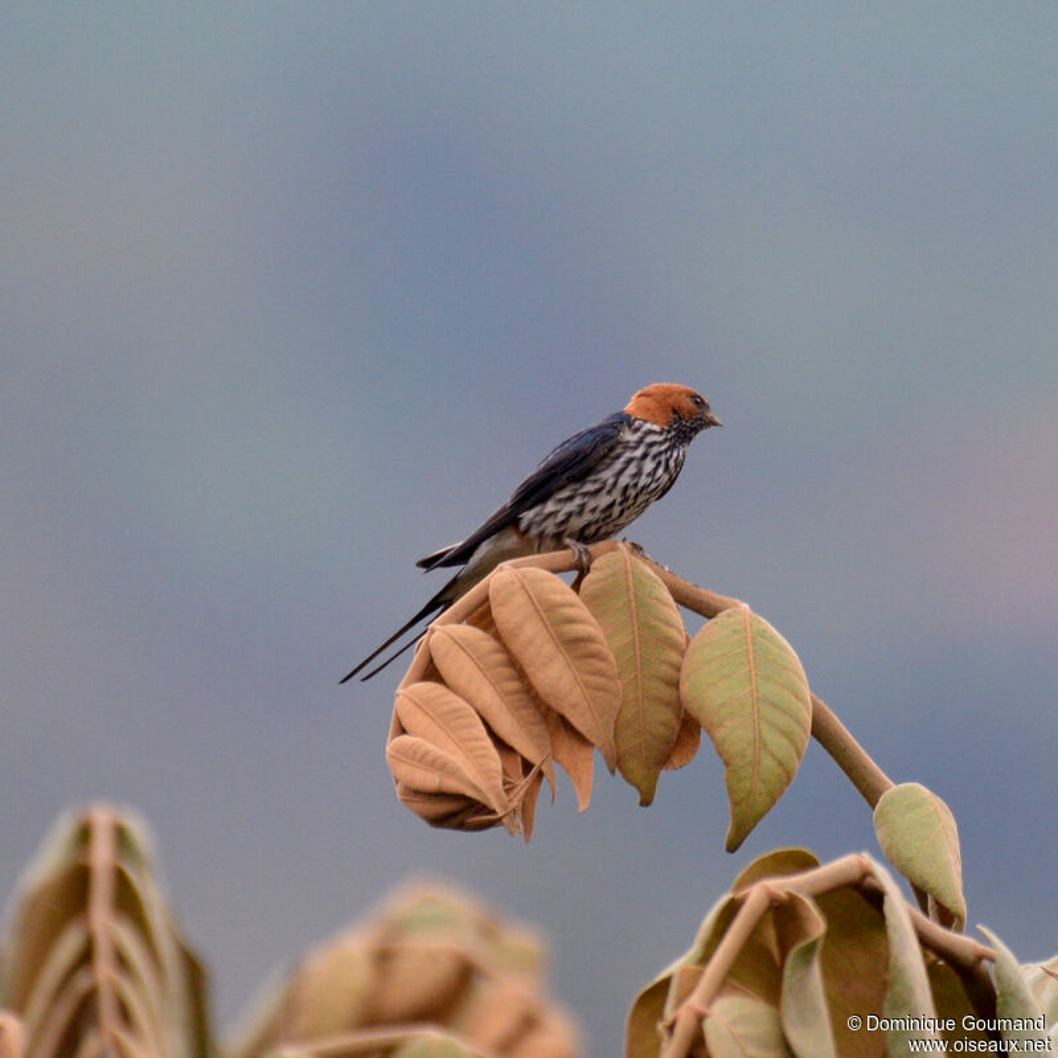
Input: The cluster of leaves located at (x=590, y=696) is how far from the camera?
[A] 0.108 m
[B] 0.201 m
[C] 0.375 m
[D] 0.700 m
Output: D
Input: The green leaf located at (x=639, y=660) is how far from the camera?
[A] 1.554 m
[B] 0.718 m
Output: B
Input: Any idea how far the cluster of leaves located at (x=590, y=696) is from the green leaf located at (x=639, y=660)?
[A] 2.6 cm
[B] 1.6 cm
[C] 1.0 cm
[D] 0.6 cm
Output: A
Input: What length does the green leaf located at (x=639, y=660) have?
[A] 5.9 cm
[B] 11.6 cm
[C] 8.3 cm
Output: C
